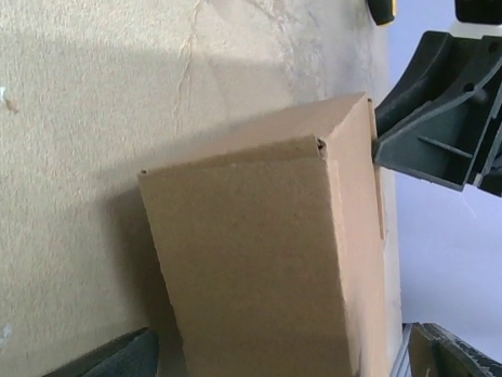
How far is the box at (264, 206) displaced sideways from the gripper fingers?

0.005 meters to the left.

How far away along the pointing direction is the box at (264, 206) from the gripper fingertips?

Approx. 0.007 meters.

